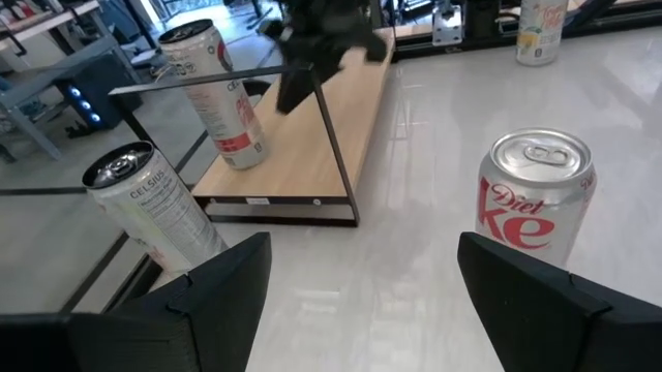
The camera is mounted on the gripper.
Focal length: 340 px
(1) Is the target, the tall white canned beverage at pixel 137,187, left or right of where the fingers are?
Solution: left
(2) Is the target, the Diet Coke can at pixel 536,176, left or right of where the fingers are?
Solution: right
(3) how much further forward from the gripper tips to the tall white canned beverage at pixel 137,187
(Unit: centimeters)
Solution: 12.7
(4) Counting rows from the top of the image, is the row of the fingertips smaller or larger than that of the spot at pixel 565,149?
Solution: larger
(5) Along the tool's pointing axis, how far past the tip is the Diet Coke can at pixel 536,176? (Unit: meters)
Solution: 0.093
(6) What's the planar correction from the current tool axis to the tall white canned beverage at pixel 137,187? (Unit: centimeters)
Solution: 15.2 left / 2.4 down
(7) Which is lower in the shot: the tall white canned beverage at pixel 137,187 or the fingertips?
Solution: the fingertips
